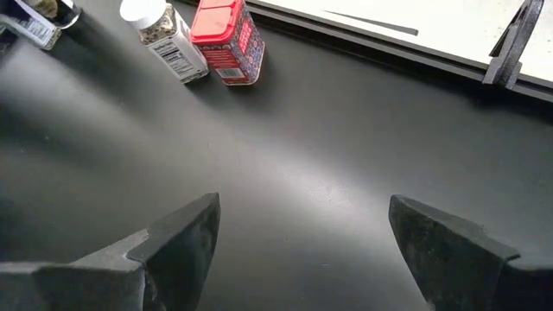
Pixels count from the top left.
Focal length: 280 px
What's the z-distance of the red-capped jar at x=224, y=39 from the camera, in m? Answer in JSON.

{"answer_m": 0.275}

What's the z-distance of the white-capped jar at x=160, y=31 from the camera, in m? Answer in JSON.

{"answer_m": 0.298}

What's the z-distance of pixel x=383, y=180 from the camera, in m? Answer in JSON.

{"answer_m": 0.268}

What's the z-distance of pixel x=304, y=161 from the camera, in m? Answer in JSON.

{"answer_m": 0.295}

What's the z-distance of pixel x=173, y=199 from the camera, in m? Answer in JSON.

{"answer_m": 0.320}

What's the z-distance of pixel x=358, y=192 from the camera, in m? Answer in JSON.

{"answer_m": 0.271}

